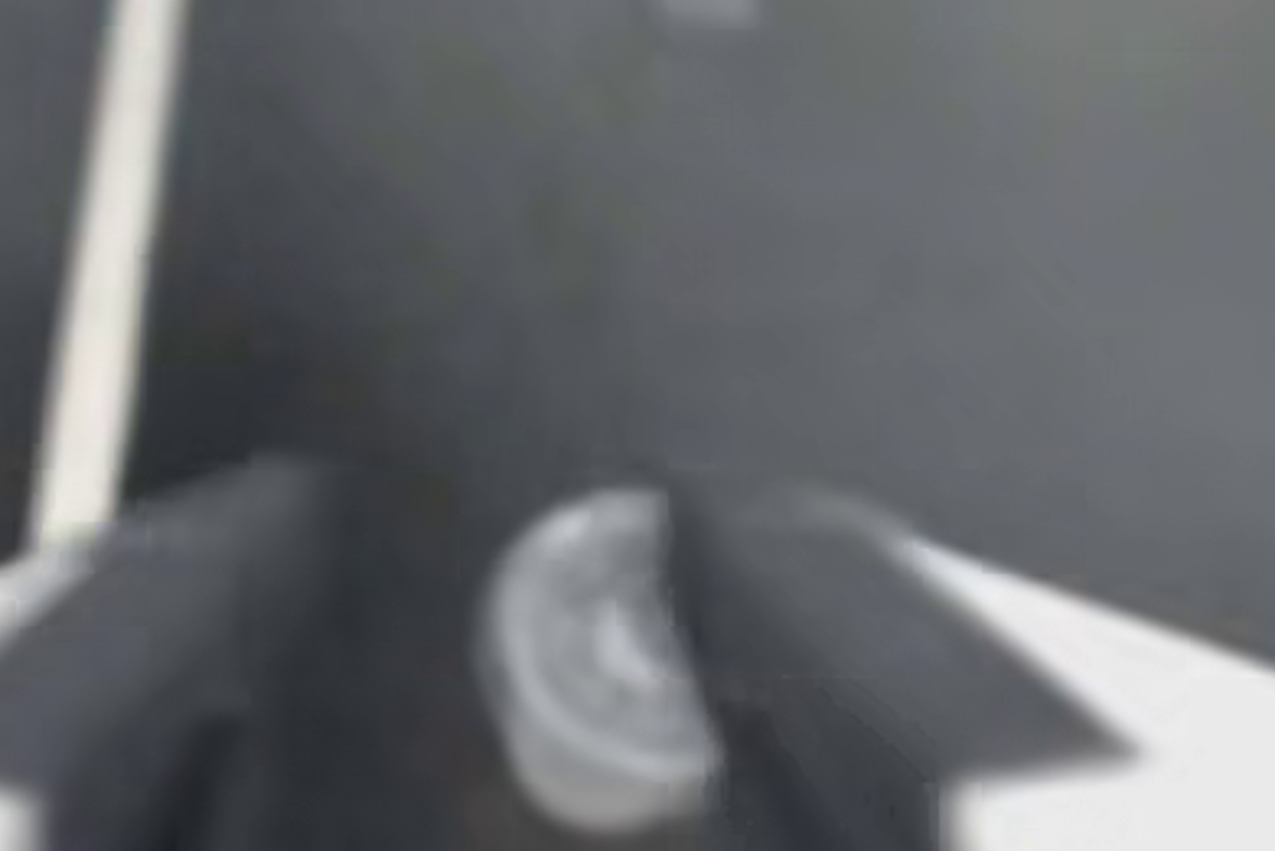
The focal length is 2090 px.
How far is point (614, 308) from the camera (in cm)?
33.2
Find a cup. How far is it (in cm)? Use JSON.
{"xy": [598, 656], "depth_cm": 27.4}
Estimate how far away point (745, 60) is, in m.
0.371
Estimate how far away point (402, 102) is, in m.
0.347
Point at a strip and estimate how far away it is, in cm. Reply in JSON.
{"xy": [109, 236], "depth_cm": 32.0}
